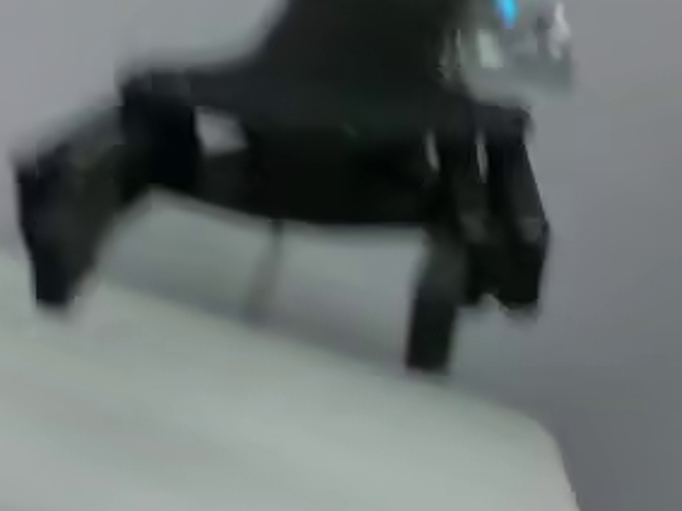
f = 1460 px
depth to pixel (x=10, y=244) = 34.8in
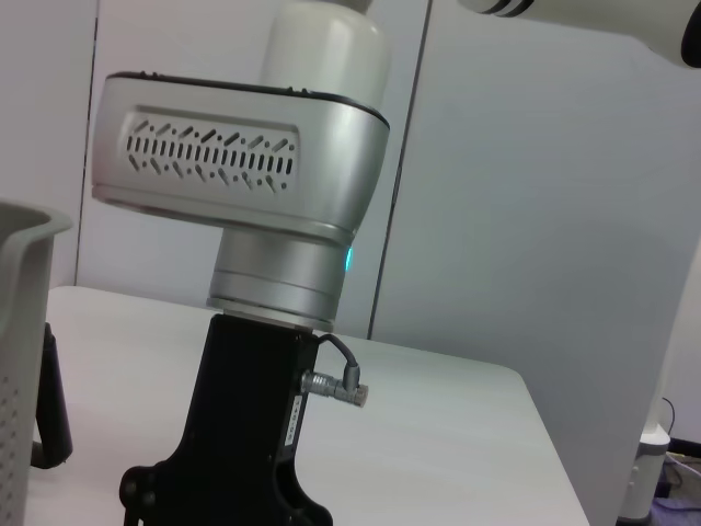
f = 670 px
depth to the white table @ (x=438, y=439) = 23.0in
